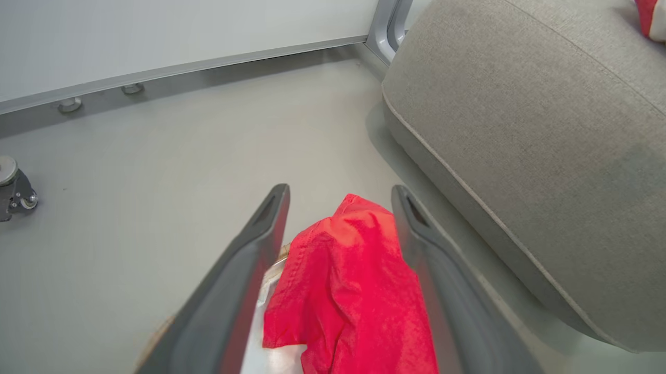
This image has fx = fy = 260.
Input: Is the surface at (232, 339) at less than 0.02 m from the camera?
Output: no
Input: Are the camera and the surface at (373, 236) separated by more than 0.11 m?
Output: yes
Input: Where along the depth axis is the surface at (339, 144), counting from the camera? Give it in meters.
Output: 0.537 m
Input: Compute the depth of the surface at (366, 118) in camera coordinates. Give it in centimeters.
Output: 59.7 cm
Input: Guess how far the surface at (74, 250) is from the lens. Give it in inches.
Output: 13.0 in
